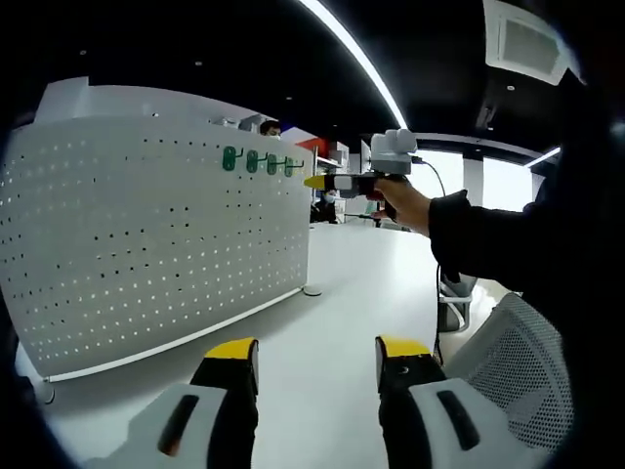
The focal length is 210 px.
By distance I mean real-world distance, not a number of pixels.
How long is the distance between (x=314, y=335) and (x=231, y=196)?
0.29 meters

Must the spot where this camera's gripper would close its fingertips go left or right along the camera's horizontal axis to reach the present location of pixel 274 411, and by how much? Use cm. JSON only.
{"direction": "left", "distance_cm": 4.7}

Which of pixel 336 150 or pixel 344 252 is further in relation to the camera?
pixel 336 150

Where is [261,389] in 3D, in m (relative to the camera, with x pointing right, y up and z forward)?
(-0.073, -0.202, 0.225)

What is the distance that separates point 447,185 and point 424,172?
2.414 ft

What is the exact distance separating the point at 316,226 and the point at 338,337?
5.067ft

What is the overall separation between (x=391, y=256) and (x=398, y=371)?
0.92 m

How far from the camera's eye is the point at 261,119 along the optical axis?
2585mm

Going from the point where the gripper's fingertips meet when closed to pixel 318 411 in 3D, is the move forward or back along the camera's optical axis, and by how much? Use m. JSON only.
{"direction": "forward", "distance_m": 0.070}

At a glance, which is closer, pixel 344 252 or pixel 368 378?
pixel 368 378

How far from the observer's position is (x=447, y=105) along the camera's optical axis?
2.54m

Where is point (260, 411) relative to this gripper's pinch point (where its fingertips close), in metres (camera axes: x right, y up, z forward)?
(-0.065, -0.160, 0.061)

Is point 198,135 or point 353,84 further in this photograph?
point 353,84

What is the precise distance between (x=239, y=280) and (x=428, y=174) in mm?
5733

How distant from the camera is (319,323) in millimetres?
403

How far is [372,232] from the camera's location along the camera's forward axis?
1.67 m

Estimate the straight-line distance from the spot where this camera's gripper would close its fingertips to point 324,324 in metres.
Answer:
0.30

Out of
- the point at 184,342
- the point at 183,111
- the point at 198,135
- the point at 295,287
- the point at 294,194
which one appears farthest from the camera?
the point at 183,111

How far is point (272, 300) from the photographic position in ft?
1.59

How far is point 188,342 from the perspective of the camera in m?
0.29

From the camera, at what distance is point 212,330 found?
13.18 inches

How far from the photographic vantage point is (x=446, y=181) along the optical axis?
14.863ft

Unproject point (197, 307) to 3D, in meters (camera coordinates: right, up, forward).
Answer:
(-0.205, -0.114, 0.308)

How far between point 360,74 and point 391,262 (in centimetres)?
294.2

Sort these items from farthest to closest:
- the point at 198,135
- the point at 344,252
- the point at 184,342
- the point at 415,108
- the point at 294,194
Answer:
the point at 415,108, the point at 344,252, the point at 294,194, the point at 184,342, the point at 198,135

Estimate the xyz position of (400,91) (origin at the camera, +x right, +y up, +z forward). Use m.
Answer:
(1.440, 2.523, 2.562)

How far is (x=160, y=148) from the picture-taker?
21.2cm
